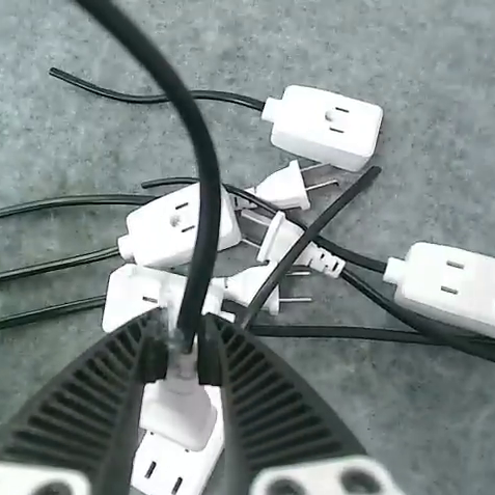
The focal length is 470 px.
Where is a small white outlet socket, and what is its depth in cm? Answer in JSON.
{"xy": [160, 473], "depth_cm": 18.5}
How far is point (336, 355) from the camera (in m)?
0.213
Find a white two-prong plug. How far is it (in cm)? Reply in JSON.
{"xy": [180, 408], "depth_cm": 13.0}
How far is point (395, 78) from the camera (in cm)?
25.3
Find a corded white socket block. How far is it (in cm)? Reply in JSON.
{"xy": [184, 225], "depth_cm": 21.2}
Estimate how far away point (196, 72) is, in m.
0.270
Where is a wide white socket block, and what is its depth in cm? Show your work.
Pixel: (462, 289)
Edge pixels: (448, 323), (468, 251)
Apparent span = √((468 - 448)² + (323 - 251)²) = 75 px
Actual span ≈ 3.2 cm
Distance = focal length · actual span / apparent span = 470 · 3.2 / 75 = 20.1 cm
